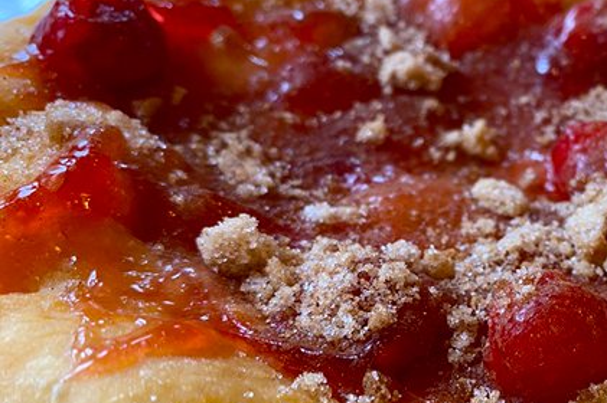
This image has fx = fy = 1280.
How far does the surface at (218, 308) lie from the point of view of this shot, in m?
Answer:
Around 0.159 m.
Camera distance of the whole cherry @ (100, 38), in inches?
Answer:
Estimated at 7.2 in.
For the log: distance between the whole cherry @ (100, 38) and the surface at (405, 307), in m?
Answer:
It's about 0.064 m.
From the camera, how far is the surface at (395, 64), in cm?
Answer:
That's 20.2 cm.
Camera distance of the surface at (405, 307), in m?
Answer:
It's about 0.160 m away.
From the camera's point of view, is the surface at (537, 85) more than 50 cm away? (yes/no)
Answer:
No
